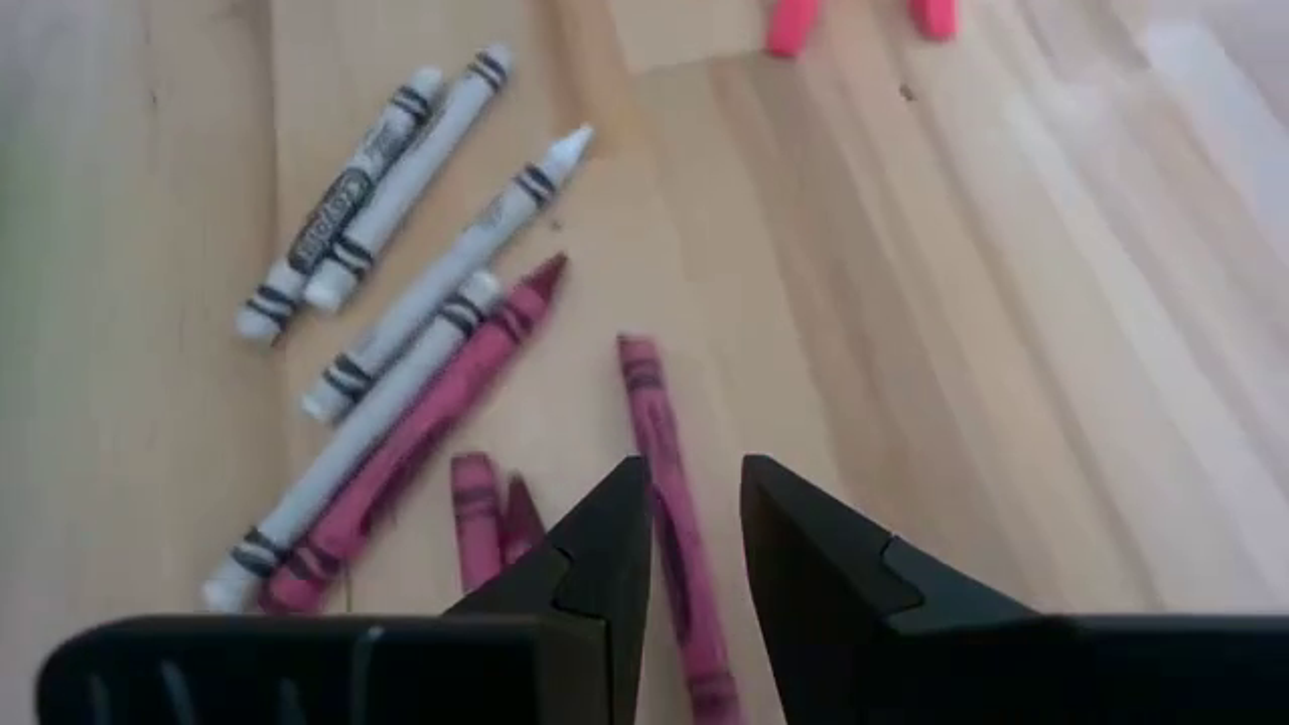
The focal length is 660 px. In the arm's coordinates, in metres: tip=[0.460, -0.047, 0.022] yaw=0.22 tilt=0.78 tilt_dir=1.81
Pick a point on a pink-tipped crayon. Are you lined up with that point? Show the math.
Pink-tipped crayon: pixel (333, 542)
Where the gripper would land if lowered vertically: (696, 503)
Gap right in the picture ≈ -0.069 m
Gap up in the picture ≈ -0.007 m
Picture right, in the arm's axes = (cos(yaw), sin(yaw)) = (cos(0.22), sin(0.22)) = (0.976, 0.218)
Picture up, in the arm's axes = (-sin(yaw), cos(yaw)) = (-0.218, 0.976)
Move = gap right × picture right + gap up × picture up = -0.069 × (0.976, 0.218) + (-0.007) × (-0.218, 0.976) = (-0.066, -0.022) m
New position = tip + move = (0.460, -0.047) + (-0.066, -0.022) = (0.394, -0.069) m
Length of the move = √((-0.066)² + (-0.022)²) = 0.070 m
Lined up (within 0.02 m)? 0.070 ≥ 0.02, so no
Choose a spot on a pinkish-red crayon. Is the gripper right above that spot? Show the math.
Pinkish-red crayon: pixel (687, 572)
Where the gripper would land if lowered vertically: (696, 503)
Gap right in the picture ≈ -0.002 m
Gap up in the picture ≈ -0.013 m
Picture right, in the arm's axes = (cos(yaw), sin(yaw)) = (cos(0.22), sin(0.22)) = (0.976, 0.218)
Picture up, in the arm's axes = (-sin(yaw), cos(yaw)) = (-0.218, 0.976)
Move = gap right × picture right + gap up × picture up = -0.002 × (0.976, 0.218) + (-0.013) × (-0.218, 0.976) = (0.001, -0.013) m
New position = tip + move = (0.460, -0.047) + (0.001, -0.013) = (0.461, -0.060) m
Length of the move = √(0.001² + (-0.013)²) = 0.013 m
Lined up (within 0.02 m)? 0.013 < 0.02, so yes
